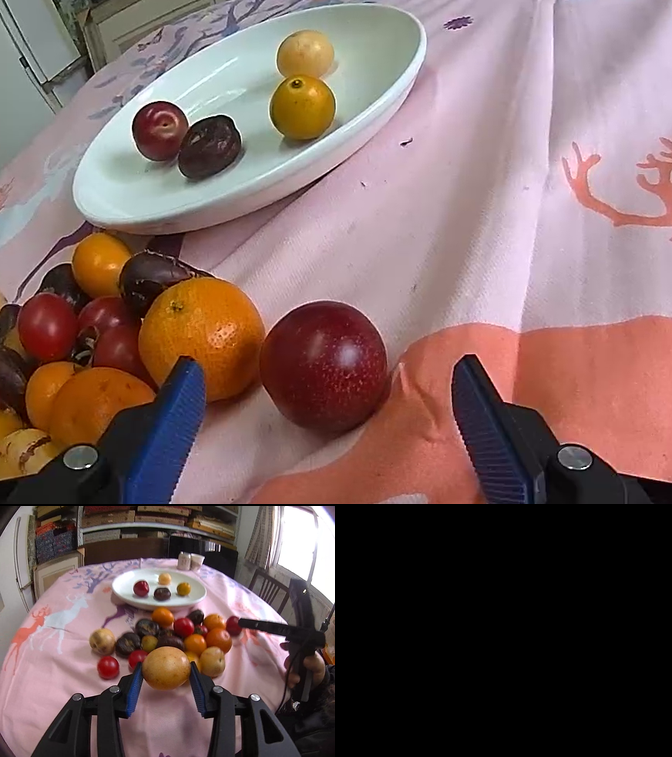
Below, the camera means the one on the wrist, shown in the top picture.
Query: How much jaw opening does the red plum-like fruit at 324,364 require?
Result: 3.7 cm.
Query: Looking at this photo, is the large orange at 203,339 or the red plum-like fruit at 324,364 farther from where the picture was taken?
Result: The large orange.
